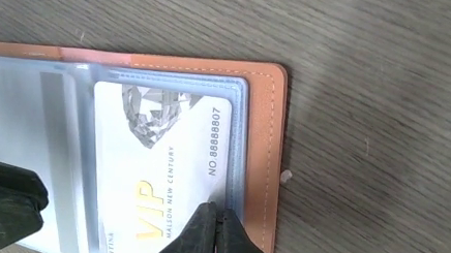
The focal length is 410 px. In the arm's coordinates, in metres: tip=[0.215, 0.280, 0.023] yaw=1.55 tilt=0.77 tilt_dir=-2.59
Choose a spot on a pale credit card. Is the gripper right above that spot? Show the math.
Pale credit card: at (160, 138)
Spot straight below the gripper: (224, 209)
Offset right in the image: about -0.020 m
Offset up in the image: about 0.028 m
Image right, in the arm's axes = (cos(yaw), sin(yaw)) = (cos(1.55), sin(1.55)) = (0.021, 1.000)
Image up, in the arm's axes = (-sin(yaw), cos(yaw)) = (-1.000, 0.021)
Move = offset right * image right + offset up * image up = -0.020 * (0.021, 1.000) + 0.028 * (-1.000, 0.021) = (-0.028, -0.019) m
New position = tip + move = (0.215, 0.280) + (-0.028, -0.019) = (0.187, 0.261) m
Distance to move = sqrt((-0.028)^2 + (-0.019)^2) = 0.034 m
Lined up (within 0.02 m)? 0.034 >= 0.02, so no
